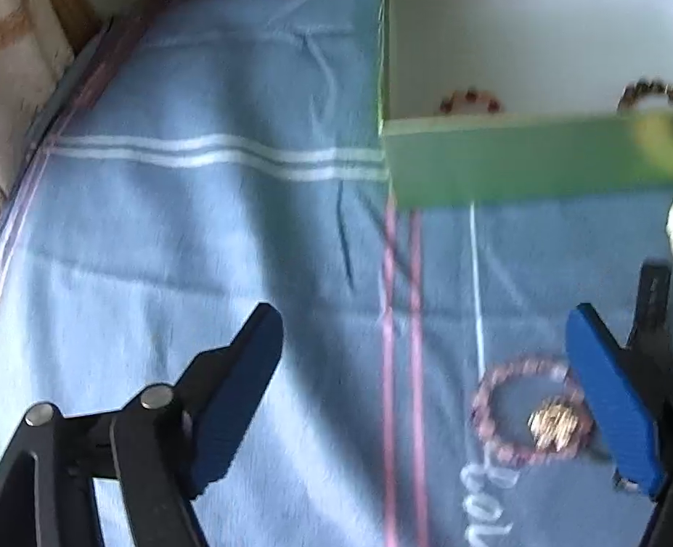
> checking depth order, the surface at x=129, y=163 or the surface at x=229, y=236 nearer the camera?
surface at x=229, y=236
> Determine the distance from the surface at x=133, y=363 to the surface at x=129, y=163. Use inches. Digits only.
6.0
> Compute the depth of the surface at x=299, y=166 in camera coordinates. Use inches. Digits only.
10.7
